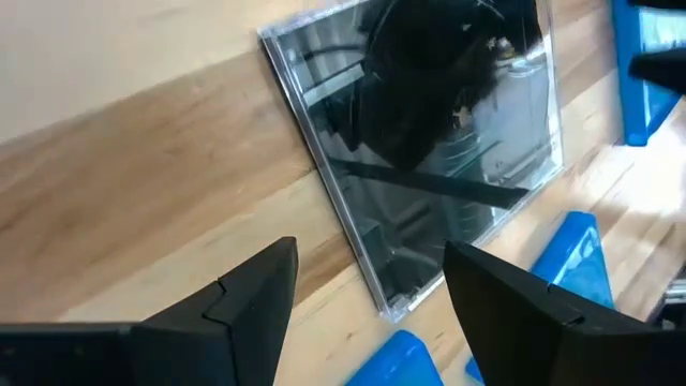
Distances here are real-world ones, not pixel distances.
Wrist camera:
The distance from the point at (374, 69) to the point at (163, 133) is 0.079m.
The distance from the point at (264, 326) to the point at (301, 325) is 0.070m.
The distance from the point at (26, 295) to the point at (158, 165) is 0.047m.
Looking through the camera, the point at (26, 295) is about 0.091m away.
The camera depth at the point at (163, 133) is 0.100m.
Depth comparison of the point at (158, 165) and the point at (374, 69): the farther is the point at (374, 69).
